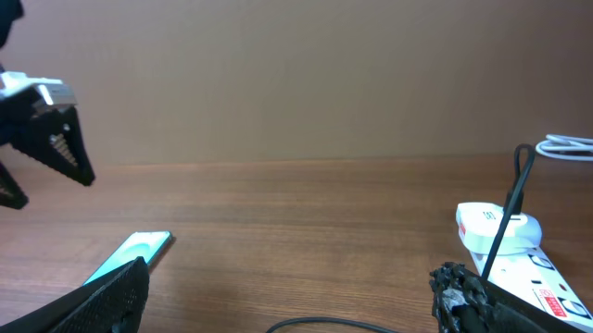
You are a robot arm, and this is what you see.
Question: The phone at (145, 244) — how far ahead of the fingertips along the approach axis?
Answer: Approx. 26.2 cm.

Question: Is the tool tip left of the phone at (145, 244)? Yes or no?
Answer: No

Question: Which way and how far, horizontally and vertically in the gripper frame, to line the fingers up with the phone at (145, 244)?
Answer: Left by 21.0 cm and down by 20.4 cm.

